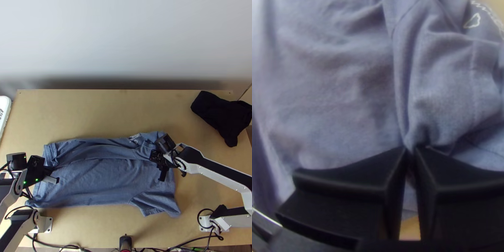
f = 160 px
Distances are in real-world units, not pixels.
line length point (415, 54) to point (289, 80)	4 inches
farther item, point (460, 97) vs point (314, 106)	point (314, 106)
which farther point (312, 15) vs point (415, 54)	point (312, 15)
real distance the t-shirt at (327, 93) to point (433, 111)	3 inches
